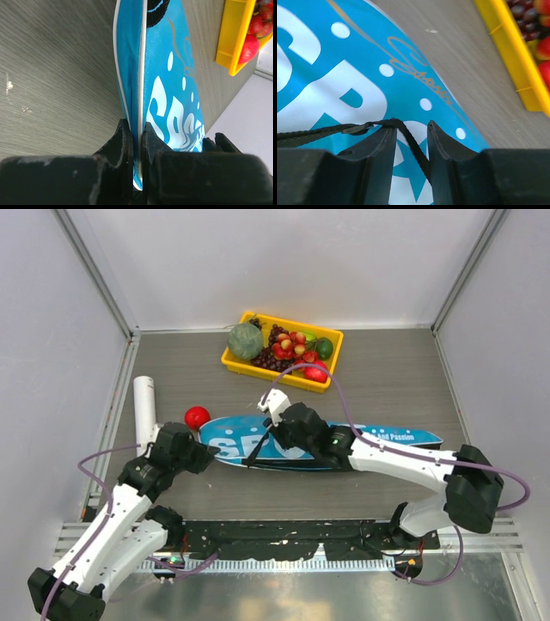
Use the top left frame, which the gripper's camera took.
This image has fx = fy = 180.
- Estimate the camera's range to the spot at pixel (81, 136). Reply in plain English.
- The distance between the camera and the spot at pixel (81, 136) comes out to 0.292 metres.
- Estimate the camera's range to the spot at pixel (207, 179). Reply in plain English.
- The distance between the camera and the spot at pixel (207, 179) comes out to 0.038 metres.
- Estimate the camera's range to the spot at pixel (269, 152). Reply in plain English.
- The distance between the camera and the spot at pixel (269, 152) comes out to 0.728 metres.
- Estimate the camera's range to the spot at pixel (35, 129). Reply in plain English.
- The distance between the camera and the spot at pixel (35, 129) comes out to 0.231 metres.
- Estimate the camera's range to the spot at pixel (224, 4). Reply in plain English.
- The distance between the camera and the spot at pixel (224, 4) comes out to 0.376 metres.
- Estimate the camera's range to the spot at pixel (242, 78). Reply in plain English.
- The distance between the camera and the spot at pixel (242, 78) comes out to 0.774 metres.
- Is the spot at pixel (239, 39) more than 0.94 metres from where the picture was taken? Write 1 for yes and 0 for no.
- 0
